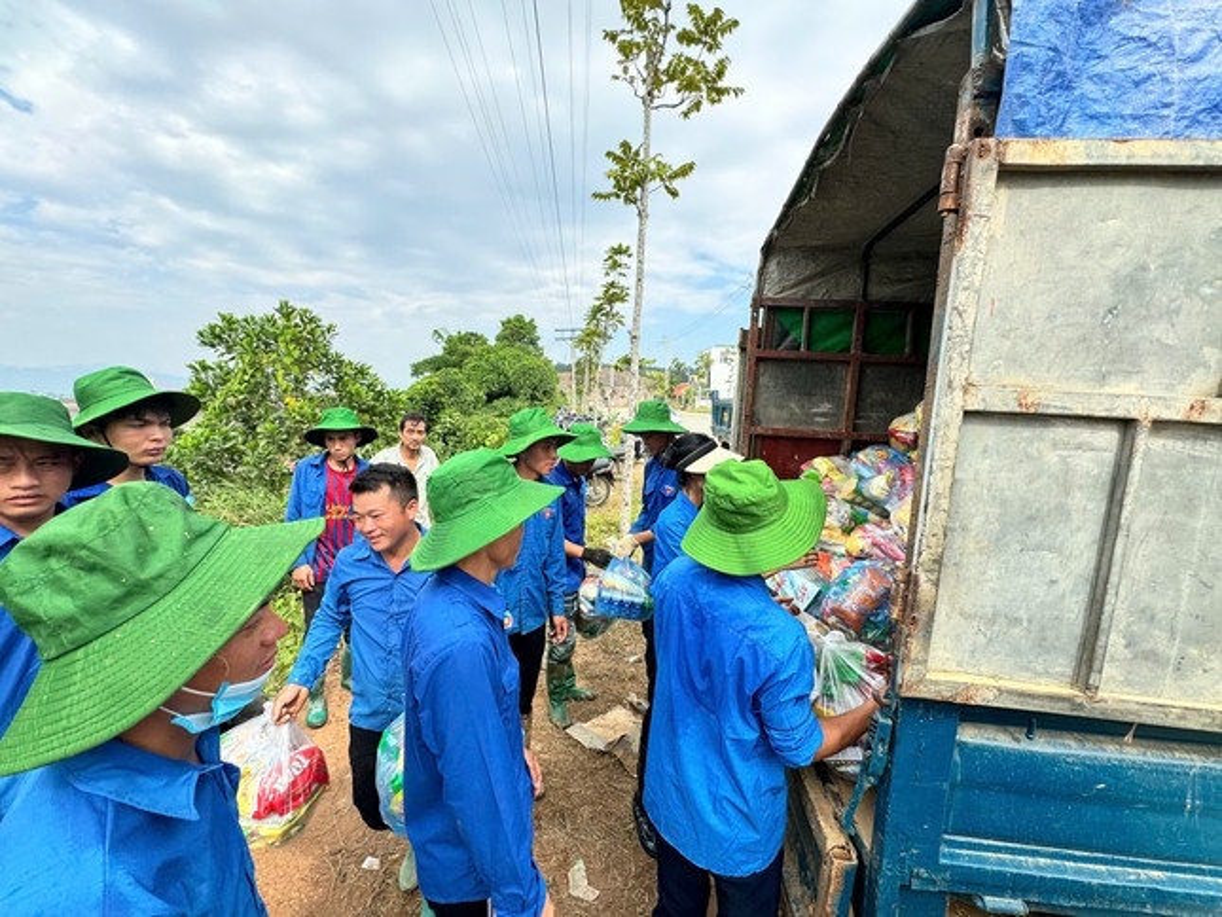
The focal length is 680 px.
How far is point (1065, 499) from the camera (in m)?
1.200
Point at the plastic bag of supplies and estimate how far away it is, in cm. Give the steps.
Position in the image: (273, 777)
Opposite edges: (266, 705), (281, 842)
Size in pixels = √((281 − 266)² + (842 − 705)²) = 138 px
Actual size ≈ 42.8 cm
Distance = focal length × actual size ÷ size in pixels = 680 × 42.8 ÷ 138 = 210.9 cm
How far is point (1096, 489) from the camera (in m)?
1.191
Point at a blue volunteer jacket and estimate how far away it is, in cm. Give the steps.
Position in the image: (724, 719)
Opposite edges: (724, 575), (728, 874)
Size in pixels = √((728 − 724)² + (874 − 575)²) = 299 px
Actual size ≈ 61.3 cm
Distance = focal length × actual size ÷ size in pixels = 680 × 61.3 ÷ 299 = 139.4 cm
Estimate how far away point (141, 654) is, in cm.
89.9
